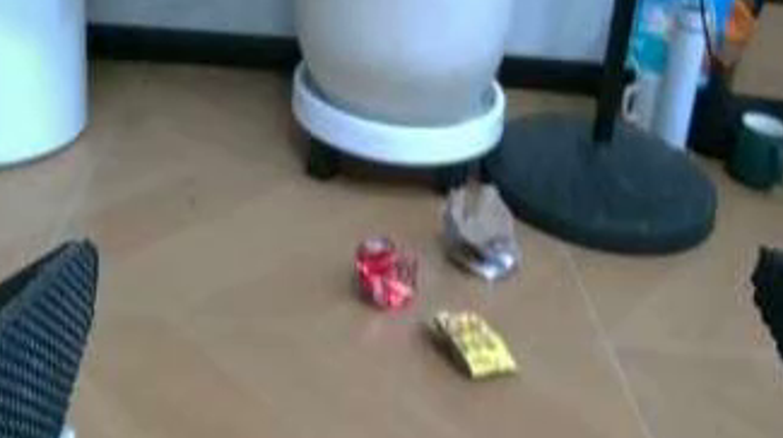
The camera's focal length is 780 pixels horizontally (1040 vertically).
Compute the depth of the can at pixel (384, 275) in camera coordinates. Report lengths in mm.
I'd estimate 1095 mm.
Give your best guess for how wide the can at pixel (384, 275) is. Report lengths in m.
It measures about 0.089 m.
